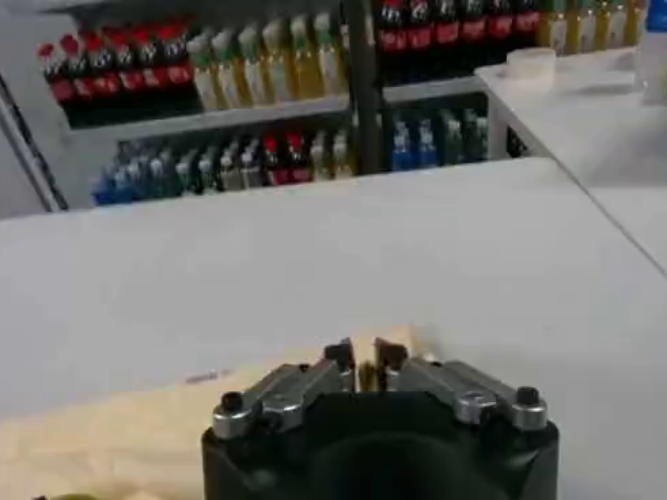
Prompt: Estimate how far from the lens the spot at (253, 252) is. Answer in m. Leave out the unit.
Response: 0.487

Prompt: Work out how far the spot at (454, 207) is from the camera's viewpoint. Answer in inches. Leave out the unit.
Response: 19.8

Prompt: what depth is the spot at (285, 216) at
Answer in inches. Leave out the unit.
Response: 21.4

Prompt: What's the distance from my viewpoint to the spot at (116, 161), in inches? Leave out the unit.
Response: 62.4

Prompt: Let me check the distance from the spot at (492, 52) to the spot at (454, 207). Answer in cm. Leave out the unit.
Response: 92.5

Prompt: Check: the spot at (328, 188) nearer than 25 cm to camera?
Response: no

